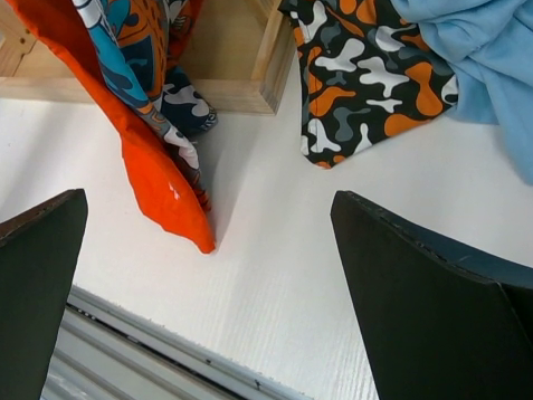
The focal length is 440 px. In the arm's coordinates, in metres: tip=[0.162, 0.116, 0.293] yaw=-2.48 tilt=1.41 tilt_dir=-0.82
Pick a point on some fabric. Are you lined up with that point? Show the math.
Fabric: at (376, 84)
Going straight down, the gripper lands at: (375, 299)
Gap right in the image ≈ 0.043 m
Gap up in the image ≈ 0.166 m
Image right, in the arm's axes = (cos(yaw), sin(yaw)) = (cos(-2.48), sin(-2.48)) = (-0.789, -0.614)
Image up, in the arm's axes = (-sin(yaw), cos(yaw)) = (0.614, -0.789)
Move = gap right × image right + gap up × image up = 0.043 × (-0.789, -0.614) + 0.166 × (0.614, -0.789) = (0.068, -0.157) m
Target = tip + move = (0.162, 0.116) + (0.068, -0.157) = (0.230, -0.041) m
Length of the move = √(0.068² + (-0.157)²) = 0.171 m
Lined up (within 0.02 m)? 0.171 ≥ 0.02, so no
